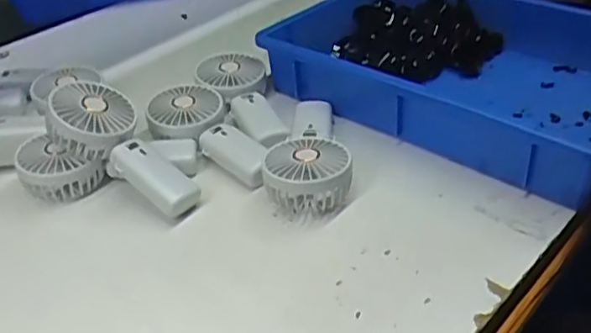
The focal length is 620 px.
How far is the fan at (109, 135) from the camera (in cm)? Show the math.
Opposite edges: (49, 94), (200, 194)
True size ≈ 18.7 cm
Size in pixels = √((200 - 49)² + (194 - 94)²) = 181 px
Distance = focal length · true size / size in pixels = 620 · 18.7 / 181 = 64.1 cm
